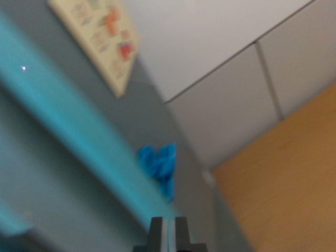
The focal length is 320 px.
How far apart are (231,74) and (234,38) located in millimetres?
63

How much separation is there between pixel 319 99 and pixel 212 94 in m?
0.229

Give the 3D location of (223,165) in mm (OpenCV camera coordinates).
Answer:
(106, 72, 636)

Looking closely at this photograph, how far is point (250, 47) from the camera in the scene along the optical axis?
0.582 m

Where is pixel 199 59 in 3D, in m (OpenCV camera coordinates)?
(0.050, -0.121, 0.559)

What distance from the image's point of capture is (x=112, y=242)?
0.675ft

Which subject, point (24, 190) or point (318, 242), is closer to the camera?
point (24, 190)

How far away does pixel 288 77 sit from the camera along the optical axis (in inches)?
25.09

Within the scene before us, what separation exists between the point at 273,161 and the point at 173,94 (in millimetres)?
220

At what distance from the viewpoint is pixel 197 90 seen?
58.0 cm

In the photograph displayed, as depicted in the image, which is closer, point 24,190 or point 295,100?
point 24,190

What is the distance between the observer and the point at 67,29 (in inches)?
8.21

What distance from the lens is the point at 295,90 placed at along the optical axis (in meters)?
0.656

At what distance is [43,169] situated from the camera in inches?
6.56

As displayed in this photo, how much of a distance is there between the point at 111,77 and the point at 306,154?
17.30 inches

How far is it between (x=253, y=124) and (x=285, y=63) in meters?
0.131

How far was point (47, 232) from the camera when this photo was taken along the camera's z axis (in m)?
0.199

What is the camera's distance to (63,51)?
19.8 centimetres

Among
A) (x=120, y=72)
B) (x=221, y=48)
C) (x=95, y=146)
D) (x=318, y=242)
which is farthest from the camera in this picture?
(x=221, y=48)

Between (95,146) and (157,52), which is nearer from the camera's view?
(95,146)

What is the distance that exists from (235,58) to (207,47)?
6.1 centimetres

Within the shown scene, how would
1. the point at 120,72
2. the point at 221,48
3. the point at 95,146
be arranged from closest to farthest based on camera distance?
the point at 95,146, the point at 120,72, the point at 221,48

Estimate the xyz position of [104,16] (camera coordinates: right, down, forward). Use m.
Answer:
(-0.051, -0.087, 0.249)
